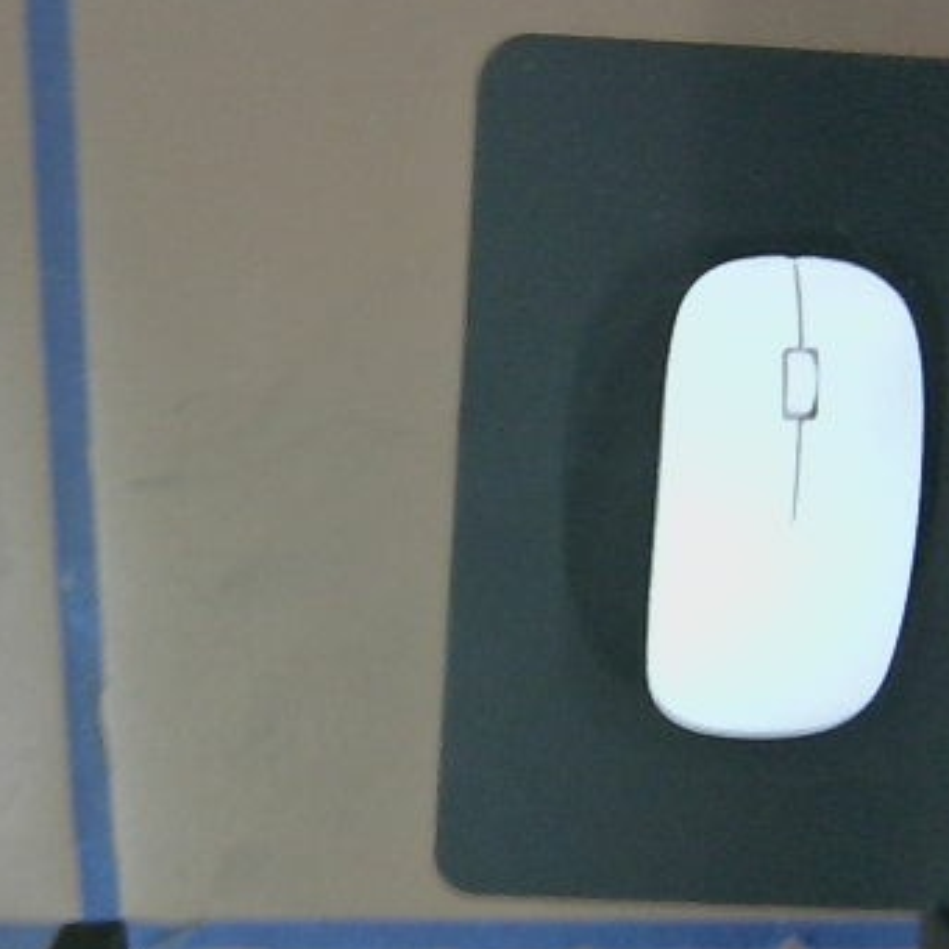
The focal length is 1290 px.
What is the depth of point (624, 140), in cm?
28.9
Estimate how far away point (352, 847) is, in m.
0.324
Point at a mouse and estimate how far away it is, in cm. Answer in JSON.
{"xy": [788, 460], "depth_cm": 28.3}
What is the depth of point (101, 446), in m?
0.301
